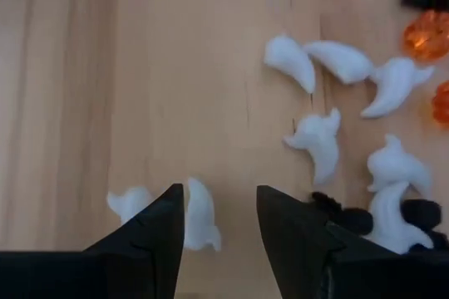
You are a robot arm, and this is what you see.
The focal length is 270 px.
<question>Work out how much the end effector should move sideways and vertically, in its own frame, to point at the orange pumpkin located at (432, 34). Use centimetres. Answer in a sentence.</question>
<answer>Aligning the claw with the orange pumpkin located at (432, 34) in the end effector's frame takes 10.2 cm right and 6.5 cm up.</answer>
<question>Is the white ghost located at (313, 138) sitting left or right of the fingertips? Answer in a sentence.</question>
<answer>With the gripper as reference, the white ghost located at (313, 138) sits to the right.</answer>
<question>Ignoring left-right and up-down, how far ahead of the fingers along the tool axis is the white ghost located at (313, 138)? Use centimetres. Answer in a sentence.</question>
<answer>The remaining forward travel before the fingers are even with the white ghost located at (313, 138) is 2.5 cm.</answer>
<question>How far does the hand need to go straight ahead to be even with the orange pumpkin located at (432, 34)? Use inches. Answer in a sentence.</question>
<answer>The forward offset of the orange pumpkin located at (432, 34) from the gripper's fingertips along the approach axis is 1.8 in.</answer>
